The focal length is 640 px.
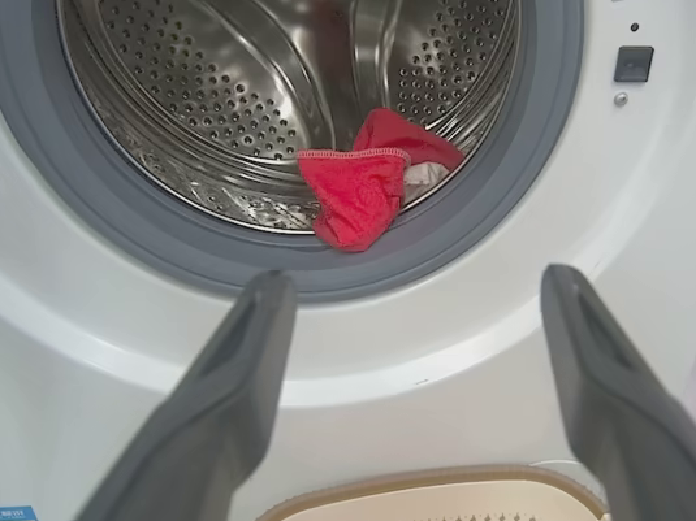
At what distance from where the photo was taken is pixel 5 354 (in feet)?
1.407

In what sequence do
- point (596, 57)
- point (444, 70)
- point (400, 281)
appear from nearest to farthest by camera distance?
1. point (596, 57)
2. point (400, 281)
3. point (444, 70)

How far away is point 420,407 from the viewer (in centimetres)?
48.2

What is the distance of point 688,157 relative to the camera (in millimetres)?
372

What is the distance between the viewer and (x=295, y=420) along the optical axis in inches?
18.88

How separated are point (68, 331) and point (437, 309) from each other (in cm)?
24.4

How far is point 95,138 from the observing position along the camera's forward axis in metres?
0.408

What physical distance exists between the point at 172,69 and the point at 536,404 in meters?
0.505

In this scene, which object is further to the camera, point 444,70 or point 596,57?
point 444,70

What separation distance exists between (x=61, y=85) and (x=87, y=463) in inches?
10.73

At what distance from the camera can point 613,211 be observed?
41.0 cm

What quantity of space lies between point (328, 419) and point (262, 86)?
396 mm

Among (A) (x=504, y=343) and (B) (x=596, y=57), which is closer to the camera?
(B) (x=596, y=57)

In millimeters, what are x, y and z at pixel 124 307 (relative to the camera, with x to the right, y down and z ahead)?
(-145, 30, 438)

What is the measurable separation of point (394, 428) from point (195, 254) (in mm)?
198

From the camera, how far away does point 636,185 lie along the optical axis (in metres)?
0.398

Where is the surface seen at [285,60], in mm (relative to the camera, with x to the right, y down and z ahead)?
(-70, -222, 696)

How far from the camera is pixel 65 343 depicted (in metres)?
0.434

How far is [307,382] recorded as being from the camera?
0.478 meters

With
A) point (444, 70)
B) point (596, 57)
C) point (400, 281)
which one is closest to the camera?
point (596, 57)

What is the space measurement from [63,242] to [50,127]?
77mm

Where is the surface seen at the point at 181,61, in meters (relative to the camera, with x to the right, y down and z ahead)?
(-0.181, -0.216, 0.692)

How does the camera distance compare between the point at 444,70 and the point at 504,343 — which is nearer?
the point at 504,343
